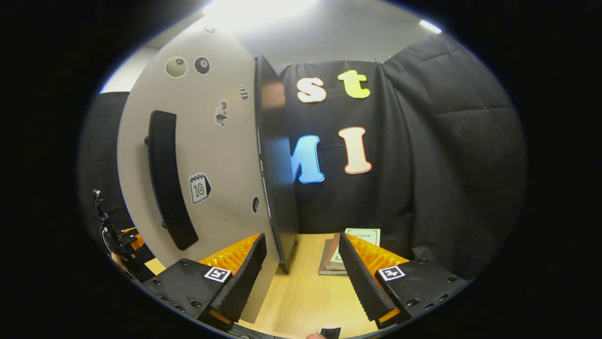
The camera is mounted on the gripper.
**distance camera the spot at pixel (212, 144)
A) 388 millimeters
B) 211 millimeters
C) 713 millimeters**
B)

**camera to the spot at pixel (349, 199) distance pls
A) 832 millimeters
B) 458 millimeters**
A)

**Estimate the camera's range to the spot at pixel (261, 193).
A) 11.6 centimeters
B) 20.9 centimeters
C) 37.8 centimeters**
C)

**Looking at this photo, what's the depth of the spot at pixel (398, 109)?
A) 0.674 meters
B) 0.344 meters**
A)

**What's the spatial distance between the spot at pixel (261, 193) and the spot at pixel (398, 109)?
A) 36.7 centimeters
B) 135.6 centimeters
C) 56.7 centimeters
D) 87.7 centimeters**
D)

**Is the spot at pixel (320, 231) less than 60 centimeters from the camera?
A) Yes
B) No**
B)

